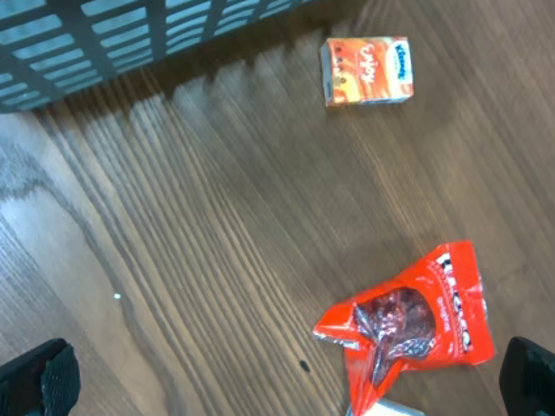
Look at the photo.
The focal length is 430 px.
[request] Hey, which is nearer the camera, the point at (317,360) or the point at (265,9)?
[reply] the point at (265,9)
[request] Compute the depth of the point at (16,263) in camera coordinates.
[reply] 32.5 centimeters
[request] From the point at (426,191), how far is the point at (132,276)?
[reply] 26.8 centimeters
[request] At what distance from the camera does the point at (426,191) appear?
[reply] 39.2 centimeters
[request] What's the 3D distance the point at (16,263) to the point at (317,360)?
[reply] 25.4 centimeters
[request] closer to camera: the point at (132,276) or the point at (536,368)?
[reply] the point at (536,368)
